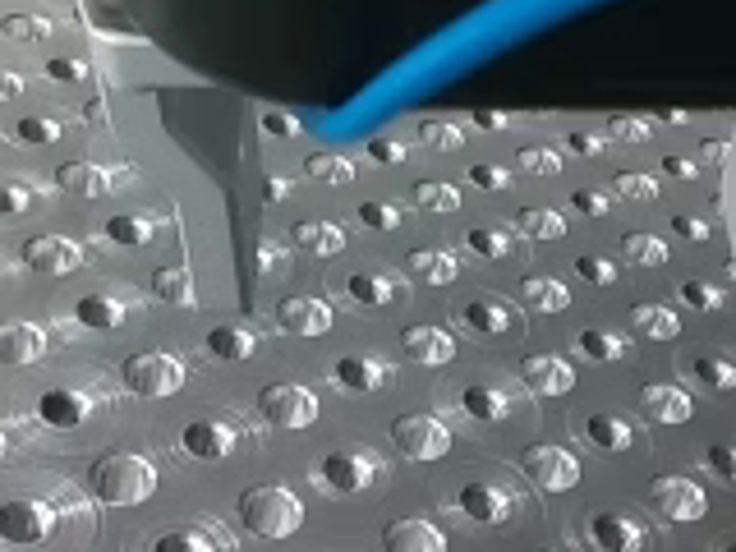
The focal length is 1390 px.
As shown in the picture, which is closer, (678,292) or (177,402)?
(177,402)

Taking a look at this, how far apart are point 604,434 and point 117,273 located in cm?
7.9

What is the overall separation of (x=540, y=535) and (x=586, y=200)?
8.5cm

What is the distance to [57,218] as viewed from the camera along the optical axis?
0.731 feet

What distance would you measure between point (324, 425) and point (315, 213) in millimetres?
49

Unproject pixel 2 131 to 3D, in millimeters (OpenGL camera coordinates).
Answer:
(-62, 24, -236)

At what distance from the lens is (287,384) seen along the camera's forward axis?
20.8cm

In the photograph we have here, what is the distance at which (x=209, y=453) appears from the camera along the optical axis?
0.639 feet

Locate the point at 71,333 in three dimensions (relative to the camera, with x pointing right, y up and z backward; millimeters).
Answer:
(-43, -8, -205)

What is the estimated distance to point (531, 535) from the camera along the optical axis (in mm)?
198

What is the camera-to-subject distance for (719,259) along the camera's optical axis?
0.850 ft

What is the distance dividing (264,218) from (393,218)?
0.078ft

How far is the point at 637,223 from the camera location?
0.262 m

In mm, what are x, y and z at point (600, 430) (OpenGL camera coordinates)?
(36, -24, -217)

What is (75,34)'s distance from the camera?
26.3 cm

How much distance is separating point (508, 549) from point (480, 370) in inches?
1.37

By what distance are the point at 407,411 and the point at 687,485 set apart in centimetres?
4.4

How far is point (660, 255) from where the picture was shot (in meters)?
0.256

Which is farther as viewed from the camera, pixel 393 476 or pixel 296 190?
pixel 296 190

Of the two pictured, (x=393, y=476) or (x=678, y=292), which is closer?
(x=393, y=476)

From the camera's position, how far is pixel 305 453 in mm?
199
